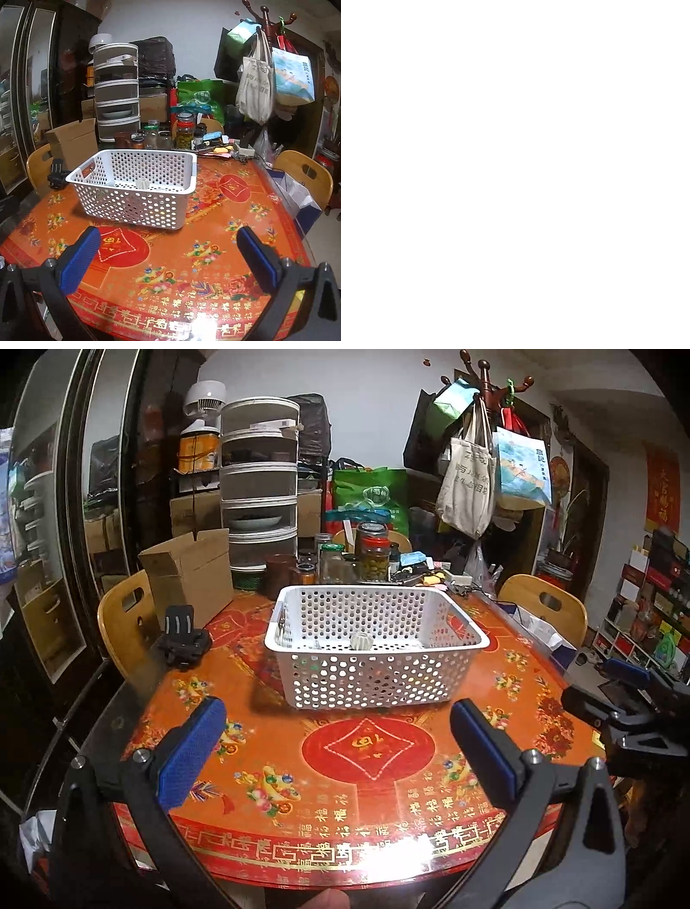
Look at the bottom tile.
the point at [137, 505] ↔ the red patterned table at [370, 749] distance: 44.8 in
farther target (the white perforated basket at [436, 631], the point at [137, 505]): The point at [137, 505]
camera depth of the red patterned table at [370, 749]: 12.9 in
